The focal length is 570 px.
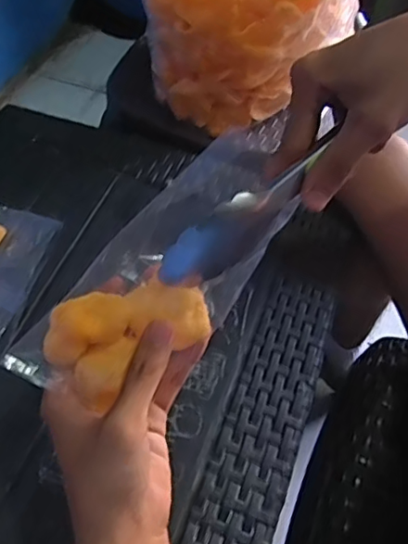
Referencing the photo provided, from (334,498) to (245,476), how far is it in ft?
0.518

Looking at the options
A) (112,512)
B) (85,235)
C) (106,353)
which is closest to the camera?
(112,512)

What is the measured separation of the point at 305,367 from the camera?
500mm

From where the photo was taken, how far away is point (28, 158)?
0.610 metres

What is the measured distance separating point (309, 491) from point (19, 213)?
1.275ft

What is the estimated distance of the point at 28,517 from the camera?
45.4 cm

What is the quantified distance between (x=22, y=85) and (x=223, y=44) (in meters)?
1.067

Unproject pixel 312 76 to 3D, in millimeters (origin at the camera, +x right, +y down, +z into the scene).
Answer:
(66, -119, 334)

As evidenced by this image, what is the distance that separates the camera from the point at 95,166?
611mm

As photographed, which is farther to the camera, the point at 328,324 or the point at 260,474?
the point at 328,324

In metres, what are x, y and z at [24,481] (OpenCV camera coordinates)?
(-0.136, 0.155, 0.463)

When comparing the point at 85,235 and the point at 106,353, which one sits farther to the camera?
the point at 85,235

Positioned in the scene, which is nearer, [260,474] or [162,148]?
[260,474]

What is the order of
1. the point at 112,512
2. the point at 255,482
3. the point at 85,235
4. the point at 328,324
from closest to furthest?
1. the point at 112,512
2. the point at 255,482
3. the point at 328,324
4. the point at 85,235

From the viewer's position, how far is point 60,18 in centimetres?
140.0

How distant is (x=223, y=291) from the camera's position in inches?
14.69

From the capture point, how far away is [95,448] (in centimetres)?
33.1

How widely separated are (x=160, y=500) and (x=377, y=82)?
10.80 inches

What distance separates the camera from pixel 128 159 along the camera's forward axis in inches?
24.47

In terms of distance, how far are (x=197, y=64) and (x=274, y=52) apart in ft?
0.261

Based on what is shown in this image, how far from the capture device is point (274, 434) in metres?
0.479

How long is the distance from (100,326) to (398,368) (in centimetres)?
38.0

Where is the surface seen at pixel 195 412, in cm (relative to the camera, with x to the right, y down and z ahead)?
(-0.7, 11.2, 48.8)
